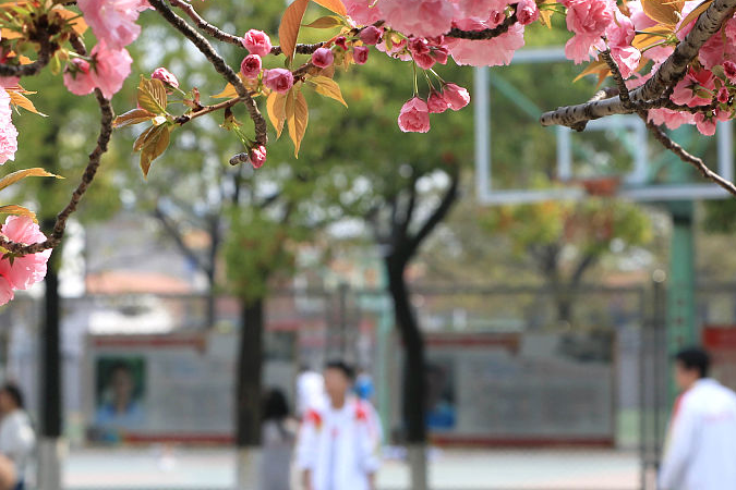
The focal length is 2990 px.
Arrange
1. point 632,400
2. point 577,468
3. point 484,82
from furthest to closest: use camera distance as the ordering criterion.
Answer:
point 577,468, point 632,400, point 484,82

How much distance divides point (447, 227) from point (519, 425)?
37724 mm

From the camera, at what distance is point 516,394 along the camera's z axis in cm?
2984

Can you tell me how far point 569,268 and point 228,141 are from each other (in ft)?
143

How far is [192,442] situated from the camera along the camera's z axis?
30.5 m

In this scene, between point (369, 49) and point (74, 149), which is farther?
point (74, 149)

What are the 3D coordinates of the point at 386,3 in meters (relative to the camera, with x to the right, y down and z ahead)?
(0.03, -0.37, 4.64)

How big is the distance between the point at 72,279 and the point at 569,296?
26.9 ft

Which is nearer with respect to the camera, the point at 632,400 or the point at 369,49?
the point at 369,49

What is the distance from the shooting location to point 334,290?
29846mm

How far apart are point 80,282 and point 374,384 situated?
5685 millimetres

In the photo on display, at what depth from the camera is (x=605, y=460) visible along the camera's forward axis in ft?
102

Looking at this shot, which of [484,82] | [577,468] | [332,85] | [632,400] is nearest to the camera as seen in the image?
[332,85]

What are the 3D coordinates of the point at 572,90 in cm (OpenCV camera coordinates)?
(187, -141, 2738)

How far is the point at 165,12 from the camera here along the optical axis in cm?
463

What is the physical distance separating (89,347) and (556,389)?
4.98 m

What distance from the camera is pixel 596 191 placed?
23556 mm

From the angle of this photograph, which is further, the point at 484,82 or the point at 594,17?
the point at 484,82

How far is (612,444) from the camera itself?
2908cm

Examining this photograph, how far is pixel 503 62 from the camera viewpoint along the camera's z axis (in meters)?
5.20

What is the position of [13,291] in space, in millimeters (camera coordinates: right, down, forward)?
(-628, 82, 5297)

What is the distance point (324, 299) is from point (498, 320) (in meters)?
4.25

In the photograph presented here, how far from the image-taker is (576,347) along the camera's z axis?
2959 centimetres
